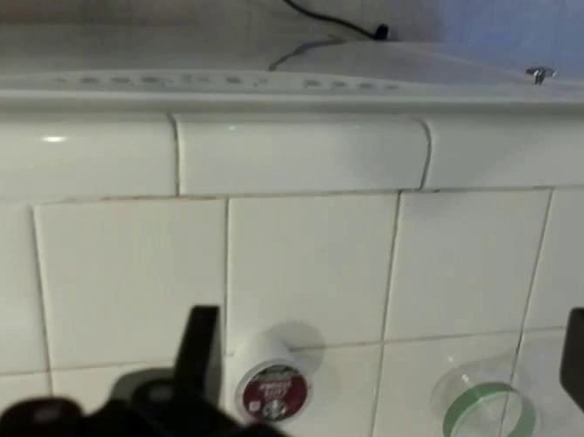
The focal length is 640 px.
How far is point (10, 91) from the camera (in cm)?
40.0
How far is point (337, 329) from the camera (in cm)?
44.4
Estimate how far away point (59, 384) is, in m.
0.41
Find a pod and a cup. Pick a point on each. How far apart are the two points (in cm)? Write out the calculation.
Pod: at (272, 391), depth ≈ 39.6 cm
Cup: at (489, 426), depth ≈ 48.0 cm
Gap across the image ≈ 16.8 cm
Depth gap = 48.0 - 39.6 = 8.4 cm
Distance = √(gap across the image² + depth gap²) = √(16.8² + 8.4²) = 18.8 cm
